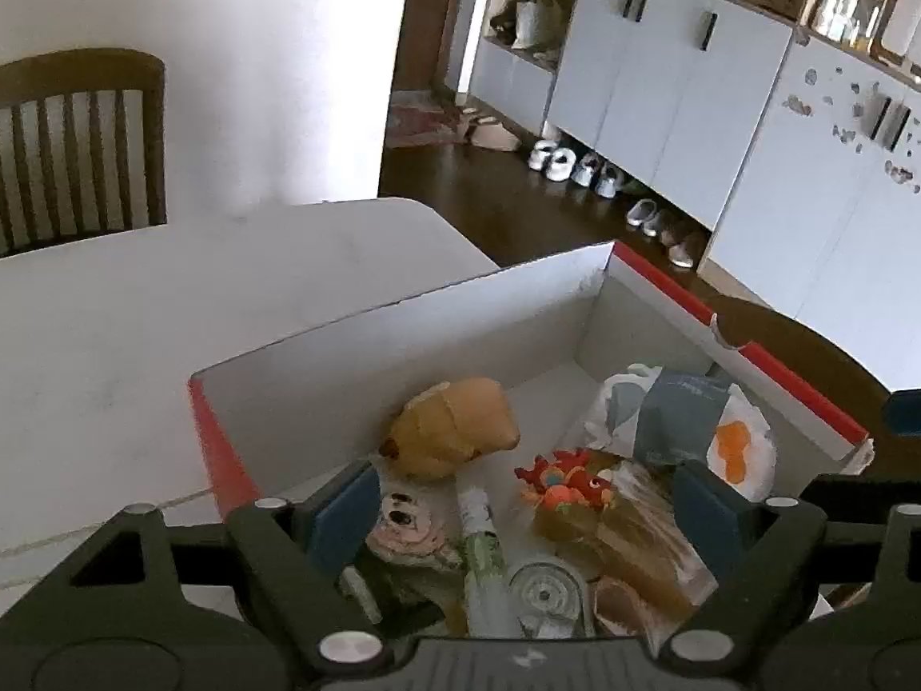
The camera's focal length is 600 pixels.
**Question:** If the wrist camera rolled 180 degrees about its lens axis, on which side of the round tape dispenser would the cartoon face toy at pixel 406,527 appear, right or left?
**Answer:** Right

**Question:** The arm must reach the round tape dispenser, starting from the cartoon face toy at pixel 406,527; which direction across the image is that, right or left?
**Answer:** Right

